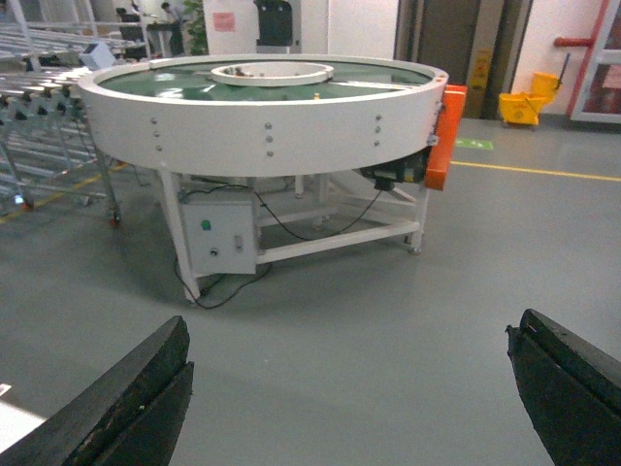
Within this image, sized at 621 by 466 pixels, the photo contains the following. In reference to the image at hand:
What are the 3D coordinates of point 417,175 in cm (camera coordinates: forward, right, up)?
(165.7, 40.8, 27.7)

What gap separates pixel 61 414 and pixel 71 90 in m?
2.135

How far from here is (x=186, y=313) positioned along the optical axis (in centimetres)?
157.8

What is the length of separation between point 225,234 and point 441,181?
0.891 metres

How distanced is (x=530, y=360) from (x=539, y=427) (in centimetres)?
1.7

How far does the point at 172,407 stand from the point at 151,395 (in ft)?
0.055

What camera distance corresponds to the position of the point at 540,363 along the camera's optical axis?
0.297 ft

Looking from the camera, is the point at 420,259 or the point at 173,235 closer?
the point at 173,235

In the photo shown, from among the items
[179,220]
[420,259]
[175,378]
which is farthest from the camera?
[420,259]

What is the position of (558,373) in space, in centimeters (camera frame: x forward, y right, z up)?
(8.4, 5.1, -2.9)

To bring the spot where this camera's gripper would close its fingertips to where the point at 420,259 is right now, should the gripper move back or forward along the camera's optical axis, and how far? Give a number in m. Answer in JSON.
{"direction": "forward", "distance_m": 1.841}

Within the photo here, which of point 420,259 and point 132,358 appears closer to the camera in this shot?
point 132,358

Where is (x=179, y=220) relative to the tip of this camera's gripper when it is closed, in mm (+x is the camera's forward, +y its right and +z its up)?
(1319, -521, 95)

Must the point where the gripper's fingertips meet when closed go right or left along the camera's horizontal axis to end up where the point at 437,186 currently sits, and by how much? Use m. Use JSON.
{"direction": "right", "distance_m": 0.476}

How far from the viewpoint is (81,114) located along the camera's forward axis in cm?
181.7

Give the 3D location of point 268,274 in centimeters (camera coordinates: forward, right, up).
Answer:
(182.0, -24.2, -15.4)

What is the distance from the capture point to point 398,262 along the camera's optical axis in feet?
6.297

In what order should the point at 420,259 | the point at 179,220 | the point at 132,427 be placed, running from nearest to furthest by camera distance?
the point at 132,427, the point at 179,220, the point at 420,259

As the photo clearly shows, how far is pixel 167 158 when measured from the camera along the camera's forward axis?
127.9 centimetres

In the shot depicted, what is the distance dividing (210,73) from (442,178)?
4.073 ft

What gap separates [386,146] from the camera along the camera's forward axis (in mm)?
1390

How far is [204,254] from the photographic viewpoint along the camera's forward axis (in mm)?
1510

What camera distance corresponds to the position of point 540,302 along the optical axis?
1678mm

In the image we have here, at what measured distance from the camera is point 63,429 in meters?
0.063

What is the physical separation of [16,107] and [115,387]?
196.0cm

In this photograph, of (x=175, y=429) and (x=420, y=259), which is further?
(x=420, y=259)

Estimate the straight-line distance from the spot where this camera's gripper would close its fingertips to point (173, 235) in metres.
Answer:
1.488
